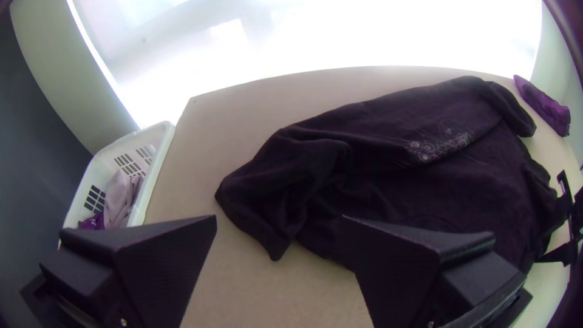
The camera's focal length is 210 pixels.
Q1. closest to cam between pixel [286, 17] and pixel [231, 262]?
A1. pixel [231, 262]

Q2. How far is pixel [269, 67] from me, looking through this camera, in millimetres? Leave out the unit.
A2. 545

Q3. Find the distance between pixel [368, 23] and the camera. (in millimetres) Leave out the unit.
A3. 419

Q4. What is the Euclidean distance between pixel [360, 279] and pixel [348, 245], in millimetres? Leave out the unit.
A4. 19

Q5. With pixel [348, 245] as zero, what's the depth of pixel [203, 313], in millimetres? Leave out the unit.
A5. 89

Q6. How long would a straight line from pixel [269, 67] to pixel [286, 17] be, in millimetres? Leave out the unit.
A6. 158

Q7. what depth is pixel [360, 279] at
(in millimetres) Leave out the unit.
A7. 82

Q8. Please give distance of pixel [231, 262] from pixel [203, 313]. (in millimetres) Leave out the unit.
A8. 73

